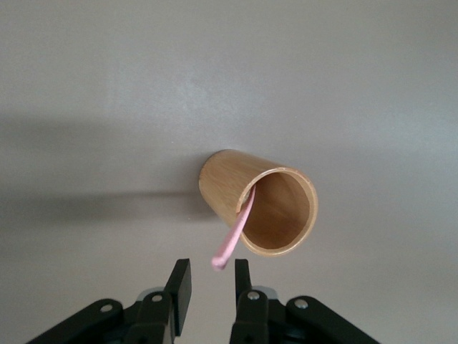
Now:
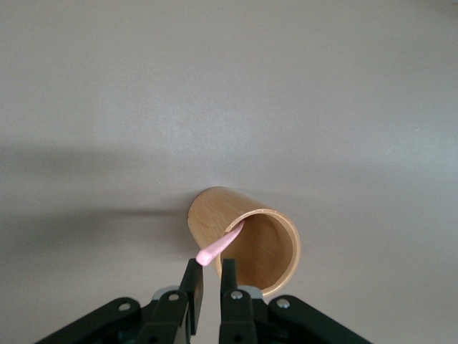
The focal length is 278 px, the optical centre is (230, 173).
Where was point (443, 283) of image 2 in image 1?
[437, 256]
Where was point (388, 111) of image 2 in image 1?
[404, 82]
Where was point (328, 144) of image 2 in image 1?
[342, 112]
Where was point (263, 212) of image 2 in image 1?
[284, 171]
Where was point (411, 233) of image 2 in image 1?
[413, 206]
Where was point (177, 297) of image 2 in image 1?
on the gripper
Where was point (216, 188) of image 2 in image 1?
[229, 150]
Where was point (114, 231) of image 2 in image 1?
[124, 189]
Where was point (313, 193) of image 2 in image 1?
[323, 162]
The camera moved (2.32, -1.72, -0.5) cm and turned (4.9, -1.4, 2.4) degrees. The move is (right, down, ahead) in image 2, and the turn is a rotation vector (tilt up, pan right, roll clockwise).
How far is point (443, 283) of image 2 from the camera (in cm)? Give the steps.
Same point in image 1: (437, 256)
Lens distortion: small
Without the rotation = (437, 256) rotated by (-4.9, 1.4, -2.4) degrees = (458, 275)
Parallax in x = 458 - 443 = 15 px
Pixels from centre = 458 - 230 = 228 px
Depth = (focal length × move right - pixels from centre × move ahead) / parallax = (278 × 2.32 - 228 × (-0.5)) / 15 = (644.96 - (-114)) / 15 = 758.96 / 15 = 50.6 cm
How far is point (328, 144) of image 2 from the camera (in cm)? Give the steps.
Same point in image 1: (342, 112)
Lens distortion: small
Without the rotation = (342, 112) rotated by (-4.9, 1.4, -2.4) degrees = (346, 131)
Parallax in x = 346 - 328 = 18 px
Pixels from centre = 346 - 230 = 116 px
Depth = (focal length × move right - pixels from centre × move ahead) / parallax = (278 × 2.32 - 116 × (-0.5)) / 18 = (644.96 - (-58)) / 18 = 702.96 / 18 = 39.1 cm
